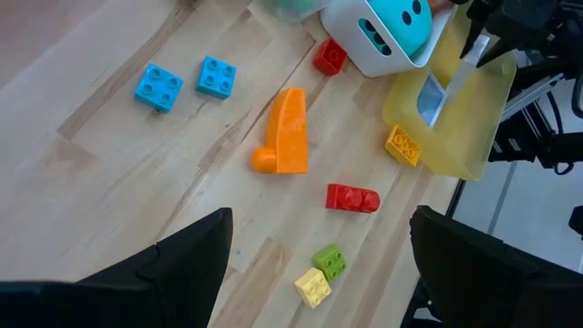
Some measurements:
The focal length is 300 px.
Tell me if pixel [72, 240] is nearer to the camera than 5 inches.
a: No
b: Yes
a
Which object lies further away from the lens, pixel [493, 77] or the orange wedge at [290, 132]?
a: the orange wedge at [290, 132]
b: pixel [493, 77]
b
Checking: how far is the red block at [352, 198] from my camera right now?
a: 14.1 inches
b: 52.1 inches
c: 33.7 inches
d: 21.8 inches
a
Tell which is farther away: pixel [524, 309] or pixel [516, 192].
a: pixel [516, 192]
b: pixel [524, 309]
a
